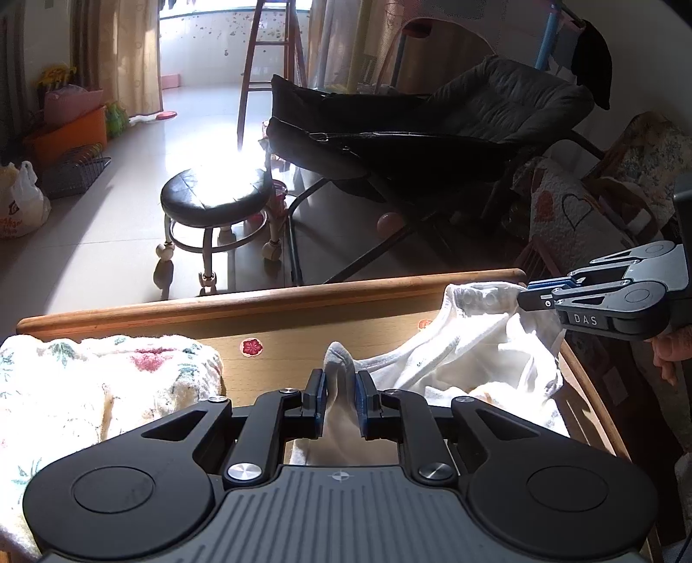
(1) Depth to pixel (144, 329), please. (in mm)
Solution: 204 millimetres.
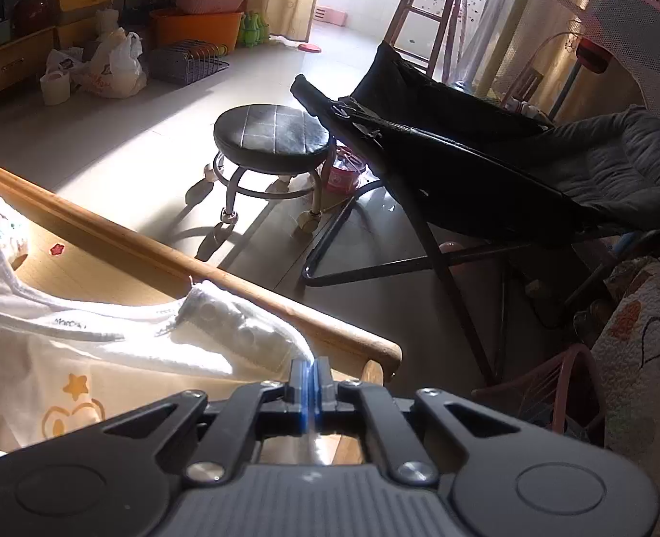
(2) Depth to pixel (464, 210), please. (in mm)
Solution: 546 millimetres.
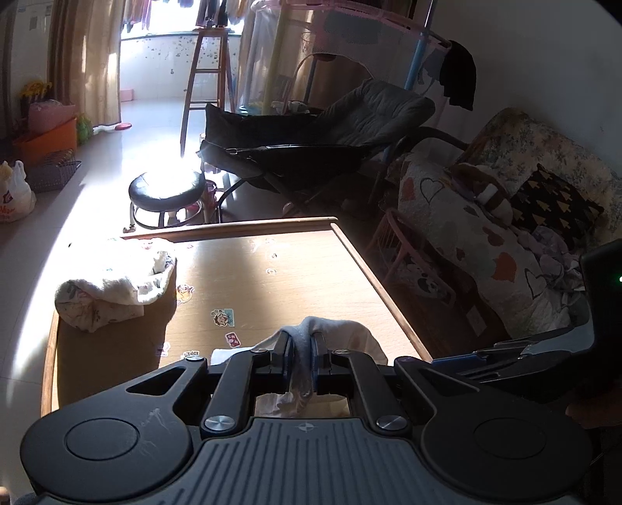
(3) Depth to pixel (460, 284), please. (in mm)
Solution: 1094 millimetres.
